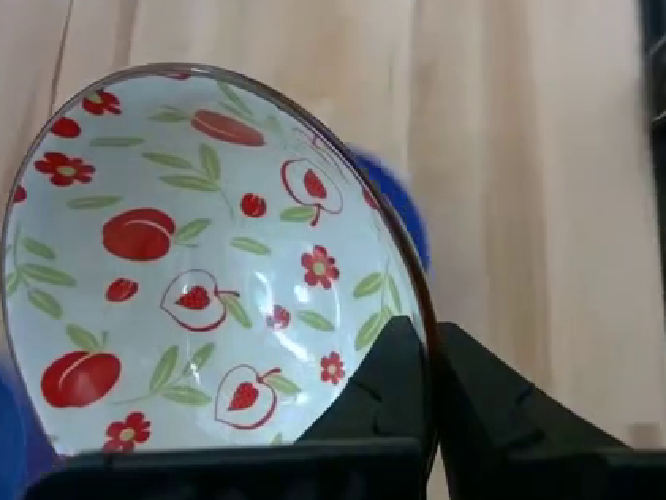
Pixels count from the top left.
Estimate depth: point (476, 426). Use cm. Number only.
6.7
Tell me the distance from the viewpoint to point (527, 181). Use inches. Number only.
11.2
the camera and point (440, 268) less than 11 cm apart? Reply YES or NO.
NO.
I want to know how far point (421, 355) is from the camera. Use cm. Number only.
8.6
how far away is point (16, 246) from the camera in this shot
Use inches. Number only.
5.7
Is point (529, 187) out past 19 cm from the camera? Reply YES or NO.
YES.
